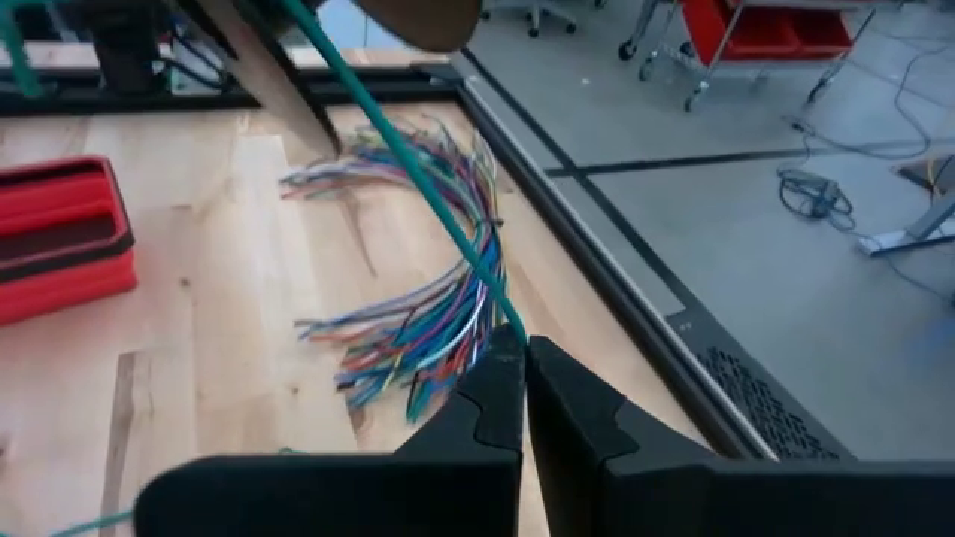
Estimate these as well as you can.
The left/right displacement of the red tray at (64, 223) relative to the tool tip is 0.337 m to the left.
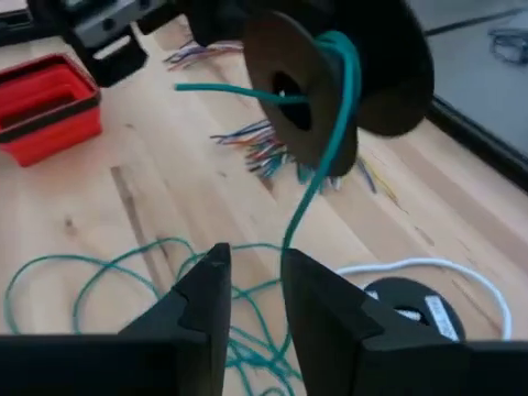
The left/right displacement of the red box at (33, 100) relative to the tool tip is 0.238 m to the left.
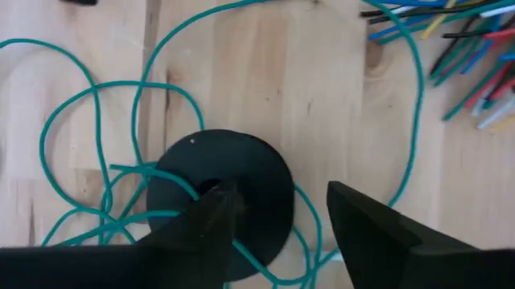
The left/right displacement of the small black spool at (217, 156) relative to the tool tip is 0.032 m to the left.
